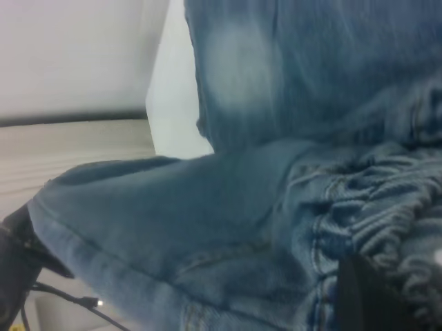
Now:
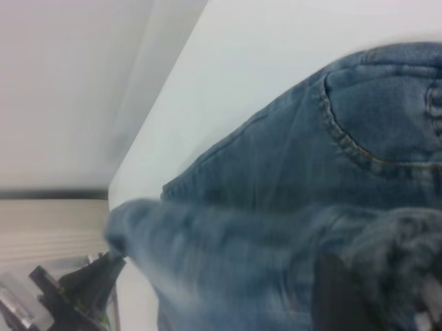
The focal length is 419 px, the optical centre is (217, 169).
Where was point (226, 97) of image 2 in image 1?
out of view
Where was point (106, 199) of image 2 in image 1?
[145, 121]
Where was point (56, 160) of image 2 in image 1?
[91, 77]
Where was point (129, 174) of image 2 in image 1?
[163, 78]
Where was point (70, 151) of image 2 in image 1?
[103, 65]
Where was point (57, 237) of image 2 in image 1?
[104, 159]
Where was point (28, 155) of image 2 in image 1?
[63, 72]
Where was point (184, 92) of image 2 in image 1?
out of view
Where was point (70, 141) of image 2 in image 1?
[101, 52]
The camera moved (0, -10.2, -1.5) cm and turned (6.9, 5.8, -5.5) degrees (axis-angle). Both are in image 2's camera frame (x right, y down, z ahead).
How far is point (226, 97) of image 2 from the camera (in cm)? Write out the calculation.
Match in image 1: out of view, so can't triangulate
Depth ≈ 43.2 cm
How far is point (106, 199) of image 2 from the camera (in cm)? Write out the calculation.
Match in image 1: (145, 121)
Lens distortion: small
With the camera's turn undone = (145, 121) rotated by (-6.9, -5.8, 5.5) degrees = (104, 162)
Shift in y = 162 - 199 = -37 px
Pixels from centre = 162 - 169 = -7 px
Depth = (focal length * move down - pixels from centre * move ahead) / shift = (419 * (-10.2) - (-7) * (-1.5)) / (-37) = (-4273.8 - 10.5) / (-37) = -4284.3 / (-37) = 115.8 cm
